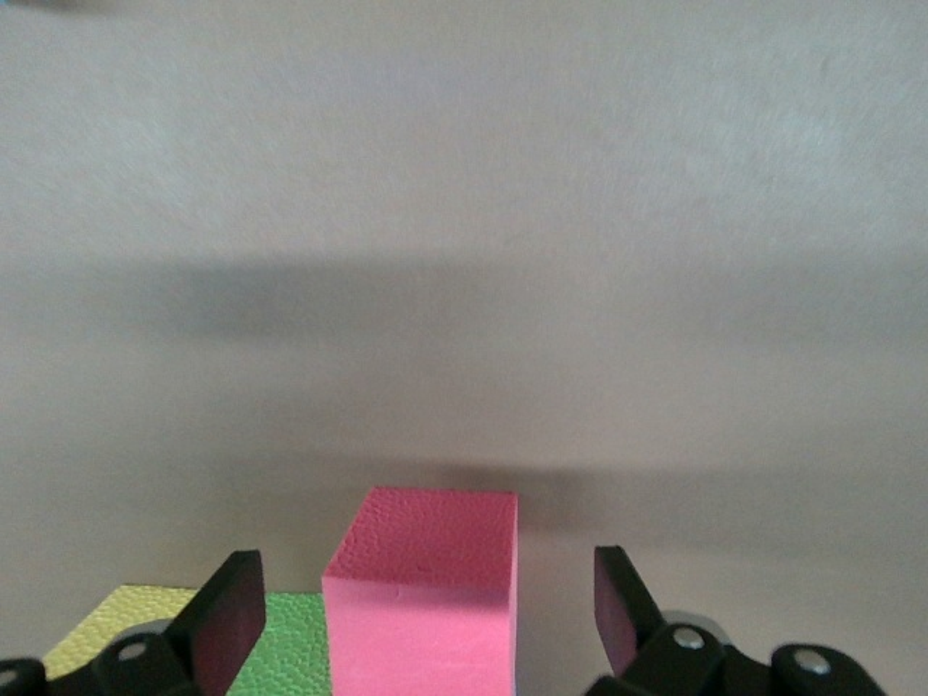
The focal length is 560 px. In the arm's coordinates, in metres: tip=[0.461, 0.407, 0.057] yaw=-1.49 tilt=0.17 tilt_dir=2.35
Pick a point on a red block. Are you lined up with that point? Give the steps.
Red block: at (428, 558)
Going straight down, the gripper lands at: (458, 464)
Offset right in the picture ≈ -0.004 m
Offset up in the picture ≈ -0.011 m
Picture right, in the arm's axes = (cos(yaw), sin(yaw)) = (cos(-1.49), sin(-1.49)) = (0.081, -0.997)
Picture up, in the arm's axes = (-sin(yaw), cos(yaw)) = (0.997, 0.081)
Move = offset right × picture right + offset up × picture up = -0.004 × (0.081, -0.997) + (-0.011) × (0.997, 0.081) = (-0.011, 0.003) m
Target = tip + move = (0.461, 0.407) + (-0.011, 0.003) = (0.450, 0.410) m
Distance to move = √((-0.011)² + 0.003²) = 0.011 m
Lined up (within 0.02 m)? 0.011 < 0.02, so yes
